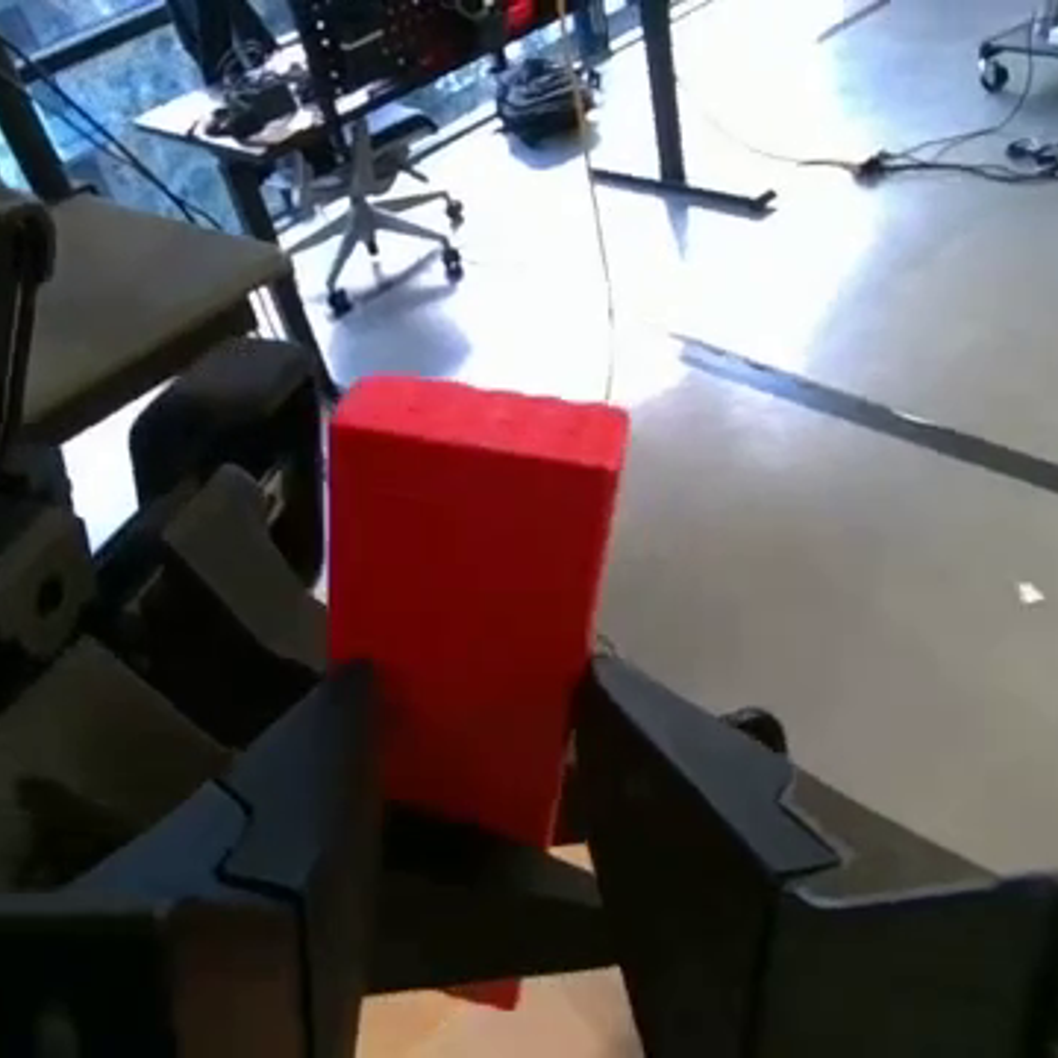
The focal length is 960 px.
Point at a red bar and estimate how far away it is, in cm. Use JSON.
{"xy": [474, 474], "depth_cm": 8.9}
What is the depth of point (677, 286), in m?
2.719
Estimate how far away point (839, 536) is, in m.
1.797
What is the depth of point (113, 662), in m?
0.121
